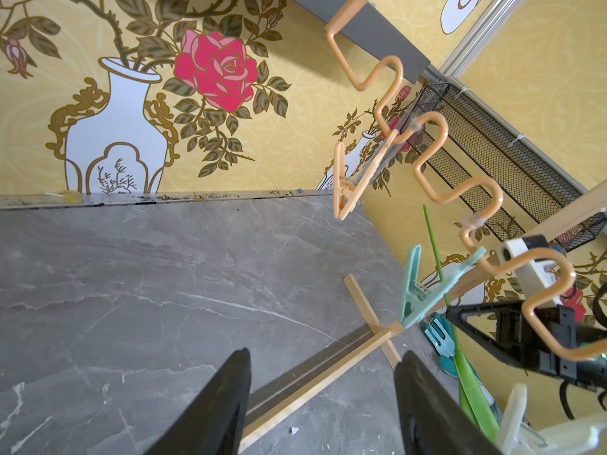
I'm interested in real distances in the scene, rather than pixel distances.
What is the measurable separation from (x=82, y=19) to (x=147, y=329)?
342 mm

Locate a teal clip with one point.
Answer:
[414,292]

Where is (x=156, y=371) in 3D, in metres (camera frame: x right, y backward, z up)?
(-0.180, -0.330, -0.166)

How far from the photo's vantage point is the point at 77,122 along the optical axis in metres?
0.35

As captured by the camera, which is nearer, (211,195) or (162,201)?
(162,201)

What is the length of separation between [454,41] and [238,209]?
642mm

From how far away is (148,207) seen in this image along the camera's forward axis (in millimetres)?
458

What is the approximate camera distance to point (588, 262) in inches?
19.85

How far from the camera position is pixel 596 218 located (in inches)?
18.28

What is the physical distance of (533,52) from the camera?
1.742 feet

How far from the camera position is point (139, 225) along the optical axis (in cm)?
43.0

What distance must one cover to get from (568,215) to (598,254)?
35.6 cm

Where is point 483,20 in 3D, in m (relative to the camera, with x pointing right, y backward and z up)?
(0.430, -0.566, 0.462)

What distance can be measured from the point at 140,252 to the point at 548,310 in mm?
529

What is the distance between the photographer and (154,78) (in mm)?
357

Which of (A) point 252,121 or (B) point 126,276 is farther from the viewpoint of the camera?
(A) point 252,121

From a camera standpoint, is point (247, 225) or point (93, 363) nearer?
point (93, 363)

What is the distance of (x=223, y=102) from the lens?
430 mm
